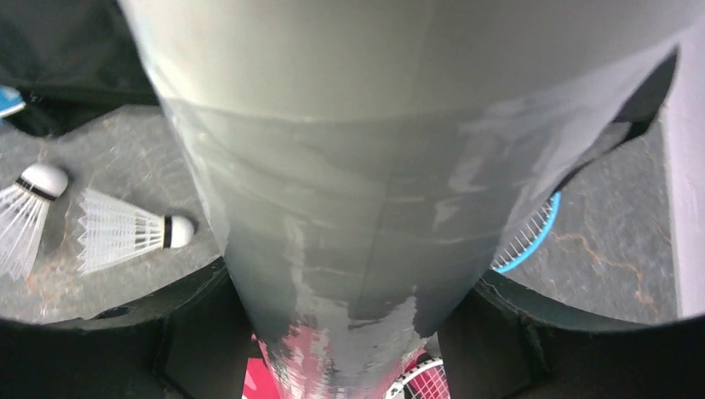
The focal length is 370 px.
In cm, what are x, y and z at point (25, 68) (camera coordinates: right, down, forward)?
(-21.2, -8.5, 23.6)

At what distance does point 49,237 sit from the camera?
289mm

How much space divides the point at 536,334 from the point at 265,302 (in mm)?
63

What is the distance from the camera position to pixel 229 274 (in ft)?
0.33

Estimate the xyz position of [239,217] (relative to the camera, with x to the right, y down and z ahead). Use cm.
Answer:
(-2.2, 0.4, 7.3)

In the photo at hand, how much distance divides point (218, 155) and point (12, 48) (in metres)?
0.28

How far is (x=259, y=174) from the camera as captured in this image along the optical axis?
63mm

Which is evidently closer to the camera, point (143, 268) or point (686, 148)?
point (143, 268)

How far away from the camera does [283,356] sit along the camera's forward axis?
113 mm

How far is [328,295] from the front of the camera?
84mm

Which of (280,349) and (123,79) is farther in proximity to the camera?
(123,79)

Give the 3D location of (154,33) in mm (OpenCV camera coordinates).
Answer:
(-28, -24, 52)

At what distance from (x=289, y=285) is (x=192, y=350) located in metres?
0.02

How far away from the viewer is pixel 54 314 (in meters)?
0.30

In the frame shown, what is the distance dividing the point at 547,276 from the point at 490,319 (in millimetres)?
406

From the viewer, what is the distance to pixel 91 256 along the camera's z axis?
11.72 inches

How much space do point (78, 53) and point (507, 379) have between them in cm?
31.1

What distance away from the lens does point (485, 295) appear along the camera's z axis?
87mm

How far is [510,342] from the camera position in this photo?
0.237 feet

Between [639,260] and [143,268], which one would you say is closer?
[143,268]

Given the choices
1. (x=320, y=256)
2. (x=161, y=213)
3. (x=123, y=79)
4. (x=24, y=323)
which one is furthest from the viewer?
(x=161, y=213)

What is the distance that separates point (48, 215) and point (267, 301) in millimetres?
291

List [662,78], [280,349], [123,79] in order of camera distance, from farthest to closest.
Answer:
[662,78] → [123,79] → [280,349]
